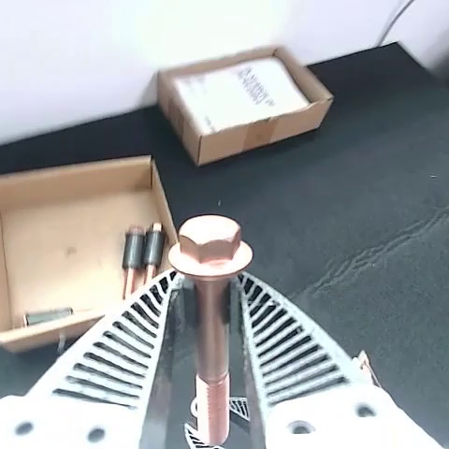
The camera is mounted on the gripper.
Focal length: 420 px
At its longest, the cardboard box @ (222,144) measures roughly 23 cm.
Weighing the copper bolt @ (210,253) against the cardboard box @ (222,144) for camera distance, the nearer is the copper bolt.
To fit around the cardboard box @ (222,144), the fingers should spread 15 cm.
